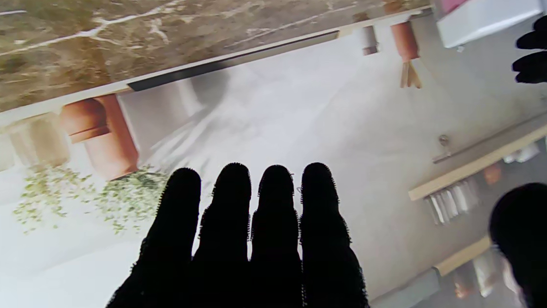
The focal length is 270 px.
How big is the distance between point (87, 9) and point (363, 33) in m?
0.625

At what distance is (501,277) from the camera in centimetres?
75.3

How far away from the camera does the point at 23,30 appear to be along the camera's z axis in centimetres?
24.2

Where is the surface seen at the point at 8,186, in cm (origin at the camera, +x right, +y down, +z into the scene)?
(-47.4, 5.8, 46.8)

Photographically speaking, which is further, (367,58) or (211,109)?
(367,58)

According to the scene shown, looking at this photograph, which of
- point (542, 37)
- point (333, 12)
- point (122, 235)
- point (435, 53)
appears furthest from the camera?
point (435, 53)

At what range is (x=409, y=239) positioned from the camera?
26.56 inches

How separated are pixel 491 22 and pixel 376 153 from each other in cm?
45.5

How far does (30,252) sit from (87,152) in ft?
0.669

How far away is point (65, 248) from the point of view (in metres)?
0.490

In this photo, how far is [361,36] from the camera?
2.241 ft

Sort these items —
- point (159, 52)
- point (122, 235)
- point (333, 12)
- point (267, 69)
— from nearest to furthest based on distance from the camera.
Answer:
point (159, 52), point (333, 12), point (122, 235), point (267, 69)

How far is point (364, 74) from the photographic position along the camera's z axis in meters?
0.680

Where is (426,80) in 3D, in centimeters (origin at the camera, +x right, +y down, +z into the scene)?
(41.6, -20.0, 72.1)

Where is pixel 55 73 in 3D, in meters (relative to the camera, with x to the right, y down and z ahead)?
(-0.285, -0.104, 0.343)

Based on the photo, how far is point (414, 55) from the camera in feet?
2.360

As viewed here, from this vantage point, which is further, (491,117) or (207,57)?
(491,117)

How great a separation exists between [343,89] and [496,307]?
758mm

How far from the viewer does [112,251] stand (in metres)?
0.513

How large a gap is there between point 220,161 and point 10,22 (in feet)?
1.290

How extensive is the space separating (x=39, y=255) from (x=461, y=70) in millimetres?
1080

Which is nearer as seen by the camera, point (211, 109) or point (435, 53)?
point (211, 109)

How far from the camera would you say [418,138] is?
27.59 inches
